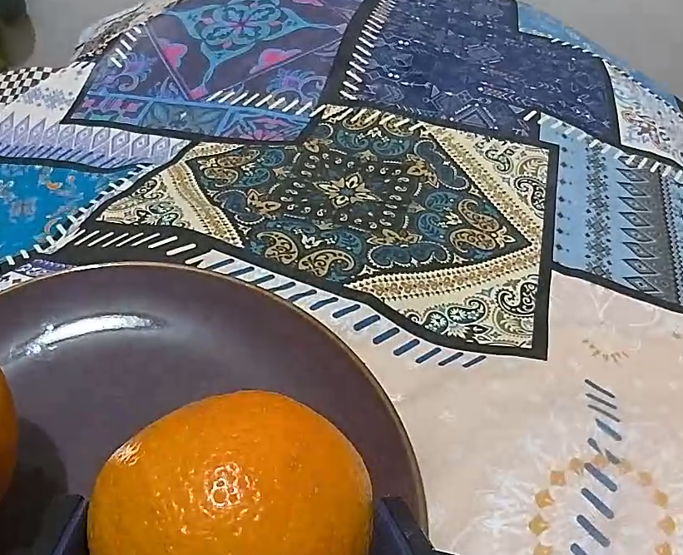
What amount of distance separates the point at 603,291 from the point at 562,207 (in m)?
0.07

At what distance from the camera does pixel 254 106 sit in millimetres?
361

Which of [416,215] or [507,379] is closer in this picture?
[507,379]

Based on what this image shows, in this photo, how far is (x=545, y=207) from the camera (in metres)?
0.30

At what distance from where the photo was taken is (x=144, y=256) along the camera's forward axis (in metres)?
0.23

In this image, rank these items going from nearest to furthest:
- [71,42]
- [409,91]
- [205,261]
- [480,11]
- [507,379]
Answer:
[507,379], [205,261], [409,91], [480,11], [71,42]

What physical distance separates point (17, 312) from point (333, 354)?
0.12m

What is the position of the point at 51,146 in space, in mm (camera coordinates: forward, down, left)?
(349, -113, 218)

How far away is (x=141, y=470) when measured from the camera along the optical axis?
9.1 cm

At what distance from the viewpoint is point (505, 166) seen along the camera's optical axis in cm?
32.0

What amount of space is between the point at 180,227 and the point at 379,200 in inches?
4.52

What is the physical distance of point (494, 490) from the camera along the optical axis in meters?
0.16

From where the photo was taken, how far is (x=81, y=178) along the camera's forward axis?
1.063ft

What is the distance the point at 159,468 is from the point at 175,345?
9.4cm

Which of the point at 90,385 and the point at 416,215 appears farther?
the point at 416,215

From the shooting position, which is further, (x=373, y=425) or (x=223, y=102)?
(x=223, y=102)

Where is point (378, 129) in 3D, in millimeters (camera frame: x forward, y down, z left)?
(339, -100, -27)

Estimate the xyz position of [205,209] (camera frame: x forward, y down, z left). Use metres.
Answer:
(0.266, -0.037, 0.071)

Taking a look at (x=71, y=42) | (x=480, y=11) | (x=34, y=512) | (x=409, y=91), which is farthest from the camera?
(x=71, y=42)

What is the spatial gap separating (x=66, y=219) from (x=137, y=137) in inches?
4.40

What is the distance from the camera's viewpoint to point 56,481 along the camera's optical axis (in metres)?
0.14

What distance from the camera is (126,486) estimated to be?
89mm

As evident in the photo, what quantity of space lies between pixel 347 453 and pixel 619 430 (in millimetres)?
125
